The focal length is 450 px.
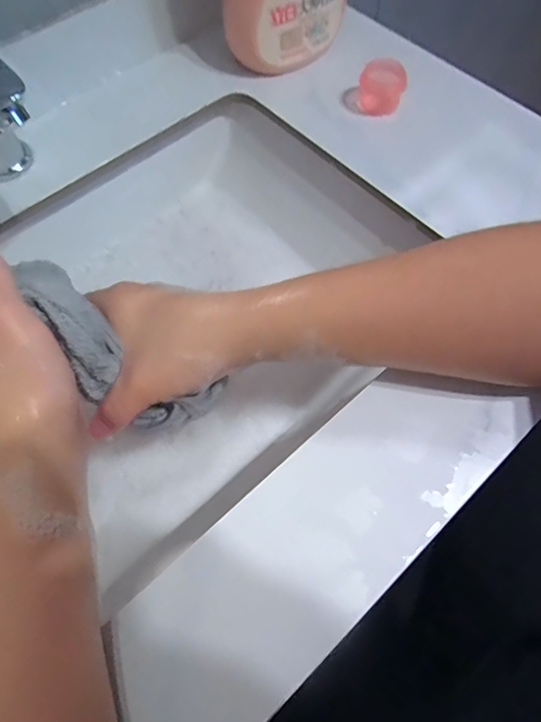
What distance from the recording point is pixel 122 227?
476mm

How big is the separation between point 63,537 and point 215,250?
0.32 m

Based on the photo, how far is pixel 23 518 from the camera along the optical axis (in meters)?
0.21

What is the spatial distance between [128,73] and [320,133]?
0.686 ft

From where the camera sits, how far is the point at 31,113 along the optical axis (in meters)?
0.41

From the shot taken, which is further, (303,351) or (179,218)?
(179,218)

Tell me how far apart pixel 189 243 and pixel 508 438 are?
0.35 metres

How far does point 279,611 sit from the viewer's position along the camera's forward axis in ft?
0.82

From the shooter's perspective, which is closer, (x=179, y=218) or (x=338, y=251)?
(x=338, y=251)

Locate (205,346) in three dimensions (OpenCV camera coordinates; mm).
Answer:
(-38, -9, 265)

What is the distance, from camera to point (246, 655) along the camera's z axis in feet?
0.79

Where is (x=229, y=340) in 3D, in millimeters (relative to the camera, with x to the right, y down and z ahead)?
(-24, -12, 264)

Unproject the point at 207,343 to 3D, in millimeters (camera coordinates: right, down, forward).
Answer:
(-37, -11, 265)

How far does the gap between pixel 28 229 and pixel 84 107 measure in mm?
133

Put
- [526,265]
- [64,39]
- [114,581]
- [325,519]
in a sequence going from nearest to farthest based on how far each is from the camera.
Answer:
[526,265]
[325,519]
[114,581]
[64,39]

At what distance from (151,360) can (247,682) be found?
0.18m

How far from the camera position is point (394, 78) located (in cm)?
40.8

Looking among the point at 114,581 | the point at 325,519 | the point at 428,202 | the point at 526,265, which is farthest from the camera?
the point at 428,202

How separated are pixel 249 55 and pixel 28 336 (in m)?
0.35

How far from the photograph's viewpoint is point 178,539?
329mm

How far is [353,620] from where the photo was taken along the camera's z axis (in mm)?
247

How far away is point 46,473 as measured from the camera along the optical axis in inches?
8.87

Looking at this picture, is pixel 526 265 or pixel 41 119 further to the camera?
pixel 41 119
